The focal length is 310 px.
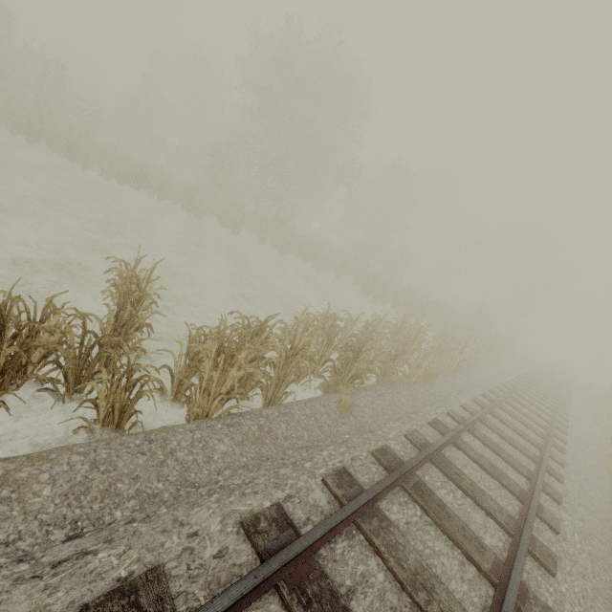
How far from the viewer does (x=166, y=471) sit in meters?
3.15

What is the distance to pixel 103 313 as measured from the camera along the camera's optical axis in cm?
682

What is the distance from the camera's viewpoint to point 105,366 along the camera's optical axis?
4.62 m

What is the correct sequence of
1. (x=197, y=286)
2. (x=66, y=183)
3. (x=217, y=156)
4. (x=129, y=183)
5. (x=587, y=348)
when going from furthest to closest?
1. (x=587, y=348)
2. (x=217, y=156)
3. (x=129, y=183)
4. (x=66, y=183)
5. (x=197, y=286)

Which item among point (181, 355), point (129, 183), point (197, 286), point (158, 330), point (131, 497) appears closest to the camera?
point (131, 497)

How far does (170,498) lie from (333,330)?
5.02 m

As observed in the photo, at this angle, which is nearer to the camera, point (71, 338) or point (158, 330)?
point (71, 338)

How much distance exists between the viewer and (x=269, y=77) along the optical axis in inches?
944

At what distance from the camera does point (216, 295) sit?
10555 mm

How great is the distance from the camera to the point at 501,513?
15.6 ft

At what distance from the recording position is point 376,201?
34.3 meters

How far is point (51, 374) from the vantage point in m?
4.78

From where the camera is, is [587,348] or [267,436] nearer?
[267,436]

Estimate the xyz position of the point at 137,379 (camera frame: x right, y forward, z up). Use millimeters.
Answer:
(-2088, 3785, -905)

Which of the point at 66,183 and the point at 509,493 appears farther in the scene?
the point at 66,183

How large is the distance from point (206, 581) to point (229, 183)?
23.4 metres

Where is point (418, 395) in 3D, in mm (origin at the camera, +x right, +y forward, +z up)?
(2978, 8109, -2369)

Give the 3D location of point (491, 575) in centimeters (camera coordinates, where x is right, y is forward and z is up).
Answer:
(219, 360, -316)

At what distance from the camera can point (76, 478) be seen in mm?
2729
